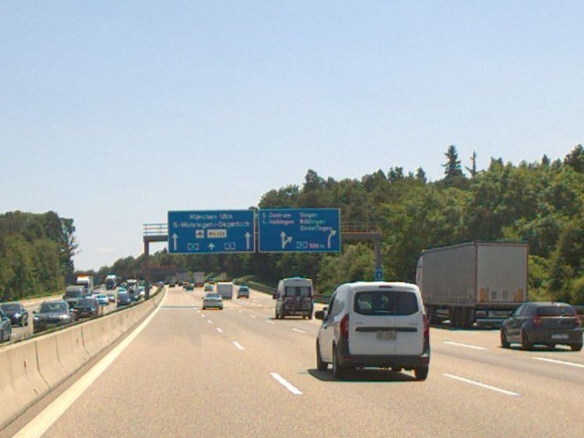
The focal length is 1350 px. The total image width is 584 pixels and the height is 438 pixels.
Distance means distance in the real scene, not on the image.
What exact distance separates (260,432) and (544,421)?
382 centimetres

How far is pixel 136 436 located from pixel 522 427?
4739 millimetres

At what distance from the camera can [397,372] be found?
2746 centimetres

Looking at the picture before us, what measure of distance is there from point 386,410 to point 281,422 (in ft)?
7.82

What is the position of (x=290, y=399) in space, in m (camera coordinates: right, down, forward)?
(-0.03, 2.60, 20.31)

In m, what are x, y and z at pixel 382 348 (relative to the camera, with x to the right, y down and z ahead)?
(1.62, 2.22, 24.17)

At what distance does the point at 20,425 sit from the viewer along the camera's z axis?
15721mm

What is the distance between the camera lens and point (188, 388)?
2242 centimetres

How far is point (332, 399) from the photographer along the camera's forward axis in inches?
793

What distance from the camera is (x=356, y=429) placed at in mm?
15980

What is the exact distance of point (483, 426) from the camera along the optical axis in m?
16.2

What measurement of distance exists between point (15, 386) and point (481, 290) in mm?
47092

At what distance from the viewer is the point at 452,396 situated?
21.0m

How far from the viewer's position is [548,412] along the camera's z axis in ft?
60.0

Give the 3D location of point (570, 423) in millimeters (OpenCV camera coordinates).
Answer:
(3412, 2402, 16650)

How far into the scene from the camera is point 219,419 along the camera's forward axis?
1684cm
